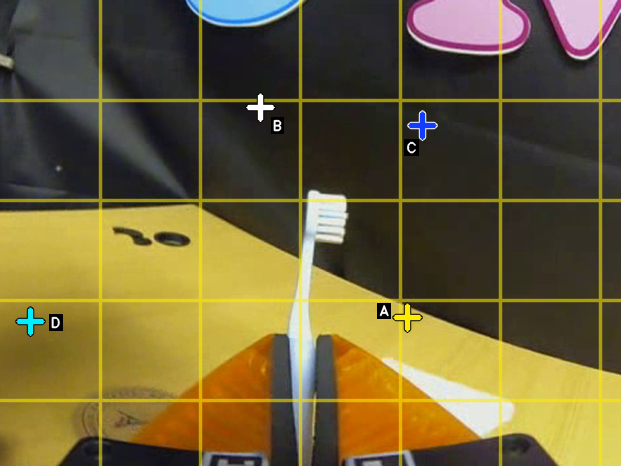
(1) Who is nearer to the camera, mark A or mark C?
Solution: Mark C
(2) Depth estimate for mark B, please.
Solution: 21.1 inches
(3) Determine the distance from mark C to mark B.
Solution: 9.2 inches
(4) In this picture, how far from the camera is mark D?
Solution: 13.2 inches
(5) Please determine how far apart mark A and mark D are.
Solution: 15.4 inches
